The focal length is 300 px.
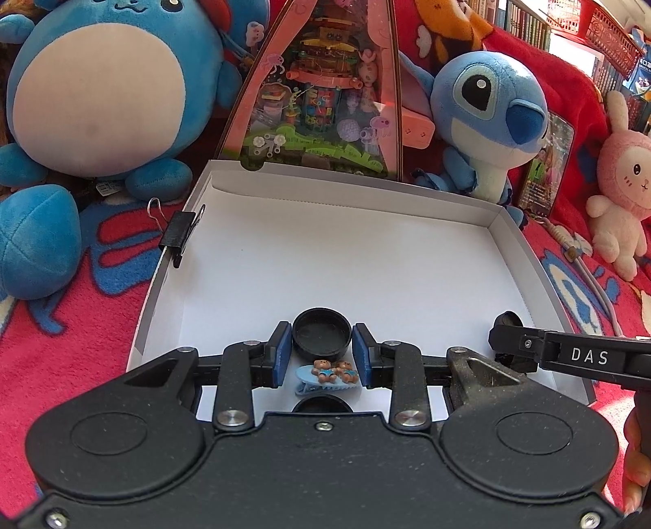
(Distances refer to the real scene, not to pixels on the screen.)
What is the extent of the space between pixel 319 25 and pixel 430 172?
18.1 centimetres

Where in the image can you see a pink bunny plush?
[623,191]

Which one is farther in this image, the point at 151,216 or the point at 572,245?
the point at 572,245

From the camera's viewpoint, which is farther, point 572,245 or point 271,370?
point 572,245

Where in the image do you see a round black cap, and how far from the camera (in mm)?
[322,338], 168 mm

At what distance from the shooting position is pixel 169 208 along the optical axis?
0.23m

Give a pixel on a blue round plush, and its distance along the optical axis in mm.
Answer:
[94,90], 133 mm

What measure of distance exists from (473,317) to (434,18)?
311mm

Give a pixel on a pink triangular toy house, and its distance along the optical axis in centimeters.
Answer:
(322, 98), 22.9 centimeters

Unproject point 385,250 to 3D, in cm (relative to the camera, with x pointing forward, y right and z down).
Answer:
(24.3, 5.0, -0.5)

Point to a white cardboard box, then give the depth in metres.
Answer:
[529,261], 0.240 metres

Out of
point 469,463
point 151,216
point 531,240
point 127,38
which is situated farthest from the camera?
point 531,240

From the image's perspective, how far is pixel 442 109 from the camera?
0.807 ft

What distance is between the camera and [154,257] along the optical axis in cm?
19.1

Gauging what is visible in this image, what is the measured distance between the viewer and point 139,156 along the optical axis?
19.4 centimetres

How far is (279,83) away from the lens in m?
0.22

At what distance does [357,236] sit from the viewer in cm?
24.8

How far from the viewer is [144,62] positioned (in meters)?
0.14

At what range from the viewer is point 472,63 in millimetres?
214

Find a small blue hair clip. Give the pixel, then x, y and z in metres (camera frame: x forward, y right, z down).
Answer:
[326, 377], at (0.147, 0.001, 0.062)

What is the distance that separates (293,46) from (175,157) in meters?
0.14

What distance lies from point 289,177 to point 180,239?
0.12m

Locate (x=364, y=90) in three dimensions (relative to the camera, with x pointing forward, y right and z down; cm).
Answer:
(22.0, 3.4, -13.5)
